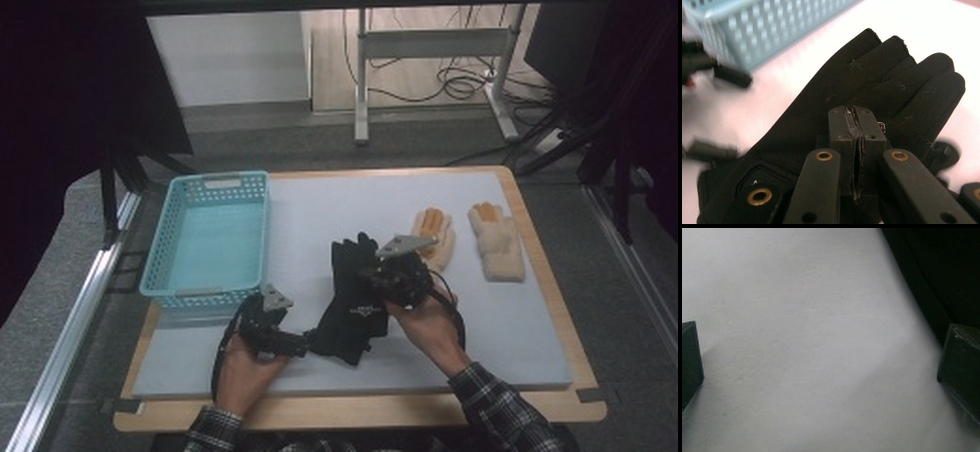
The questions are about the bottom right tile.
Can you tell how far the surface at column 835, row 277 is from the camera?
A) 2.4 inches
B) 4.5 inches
B) 4.5 inches
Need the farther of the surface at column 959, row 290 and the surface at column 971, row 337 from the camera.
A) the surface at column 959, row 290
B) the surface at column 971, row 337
A) the surface at column 959, row 290
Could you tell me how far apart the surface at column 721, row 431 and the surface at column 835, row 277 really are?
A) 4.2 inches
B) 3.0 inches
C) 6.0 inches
B) 3.0 inches
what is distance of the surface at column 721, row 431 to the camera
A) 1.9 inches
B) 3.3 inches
B) 3.3 inches
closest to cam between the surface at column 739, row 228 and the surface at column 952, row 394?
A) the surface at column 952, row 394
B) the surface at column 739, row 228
A) the surface at column 952, row 394
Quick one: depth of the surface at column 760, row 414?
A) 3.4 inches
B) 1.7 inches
A) 3.4 inches
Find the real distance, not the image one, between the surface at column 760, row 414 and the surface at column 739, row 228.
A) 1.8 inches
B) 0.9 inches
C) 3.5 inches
C) 3.5 inches
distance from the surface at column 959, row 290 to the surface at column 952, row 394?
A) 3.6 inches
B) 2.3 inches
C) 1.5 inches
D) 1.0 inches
C) 1.5 inches
